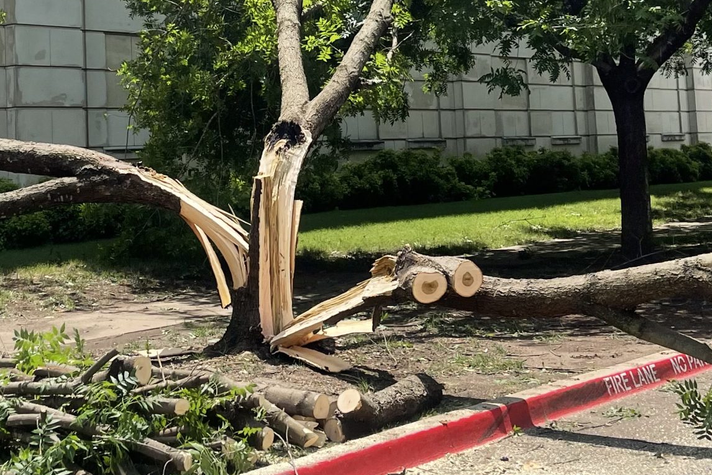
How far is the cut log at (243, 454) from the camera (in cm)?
629.3
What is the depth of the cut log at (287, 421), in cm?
666.4
